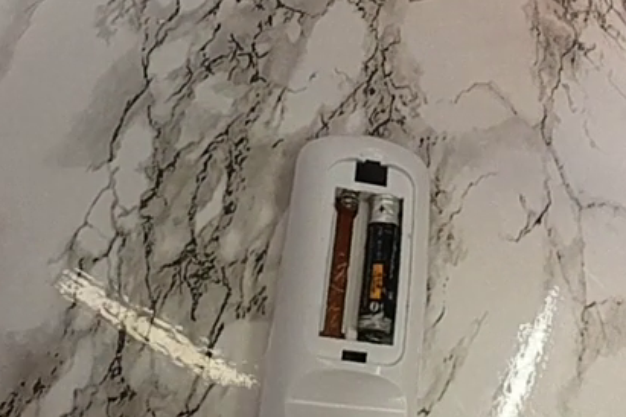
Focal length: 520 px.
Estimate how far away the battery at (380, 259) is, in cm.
15.8
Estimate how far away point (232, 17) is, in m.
0.201
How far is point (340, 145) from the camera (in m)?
0.161
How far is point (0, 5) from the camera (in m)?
0.198
